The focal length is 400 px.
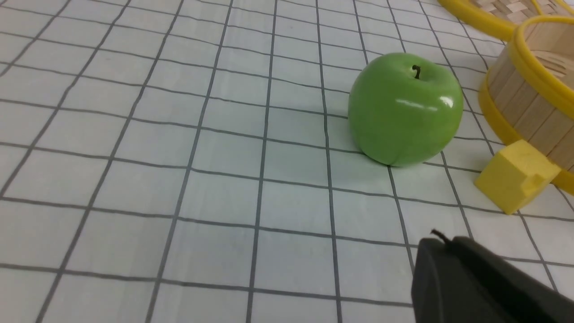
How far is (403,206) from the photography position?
27.9cm

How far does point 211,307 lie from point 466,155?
9.40 inches

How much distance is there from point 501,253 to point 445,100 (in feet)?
0.350

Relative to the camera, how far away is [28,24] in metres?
0.336

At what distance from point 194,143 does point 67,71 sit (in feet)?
0.389

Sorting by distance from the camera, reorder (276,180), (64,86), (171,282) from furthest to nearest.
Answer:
(64,86), (276,180), (171,282)

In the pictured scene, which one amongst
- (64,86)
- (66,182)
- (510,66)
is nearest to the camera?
(66,182)

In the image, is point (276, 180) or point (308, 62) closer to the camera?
point (276, 180)

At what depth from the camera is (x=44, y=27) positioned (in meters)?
0.338

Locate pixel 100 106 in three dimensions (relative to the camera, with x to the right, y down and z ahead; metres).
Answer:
(-0.133, -0.042, 0.287)

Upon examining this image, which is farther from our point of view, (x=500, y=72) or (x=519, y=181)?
(x=500, y=72)

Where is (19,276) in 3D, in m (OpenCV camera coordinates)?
(-0.130, 0.053, 0.196)

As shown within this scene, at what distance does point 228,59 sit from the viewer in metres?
0.361

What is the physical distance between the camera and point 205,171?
264 mm

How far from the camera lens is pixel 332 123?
327mm

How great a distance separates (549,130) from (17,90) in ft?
1.299

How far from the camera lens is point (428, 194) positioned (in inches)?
11.49

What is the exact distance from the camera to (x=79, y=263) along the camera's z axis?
0.206 m

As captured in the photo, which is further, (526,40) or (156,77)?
(526,40)

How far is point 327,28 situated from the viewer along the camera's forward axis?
17.43 inches

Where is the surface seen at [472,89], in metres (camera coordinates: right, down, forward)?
(0.186, -0.078, 0.412)

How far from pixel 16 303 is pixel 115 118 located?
13.5 cm

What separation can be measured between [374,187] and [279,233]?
0.083 meters
